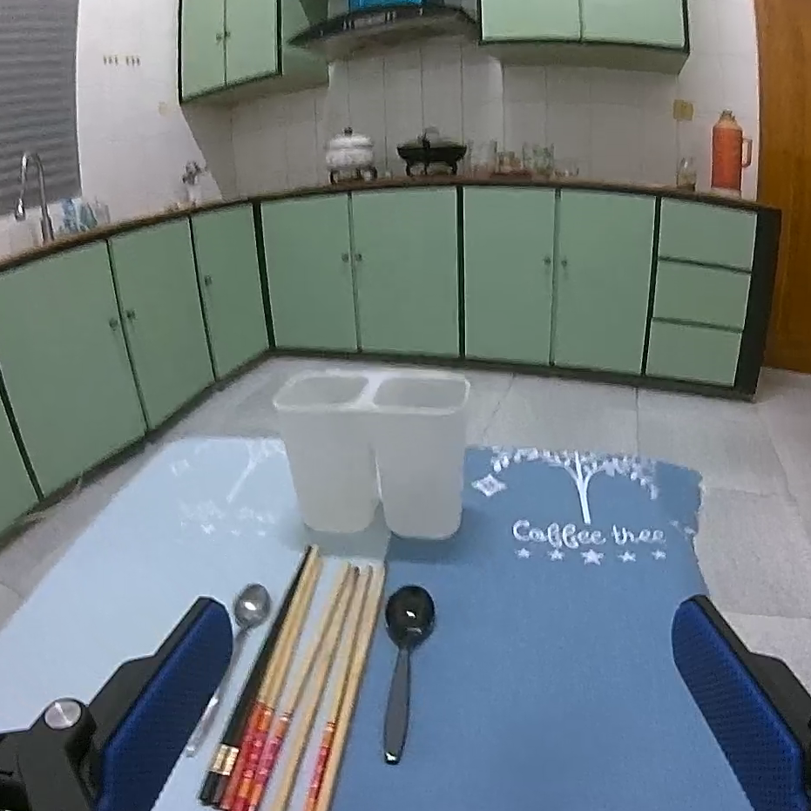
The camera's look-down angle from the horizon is 24°.
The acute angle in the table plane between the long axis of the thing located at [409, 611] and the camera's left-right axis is 89°.
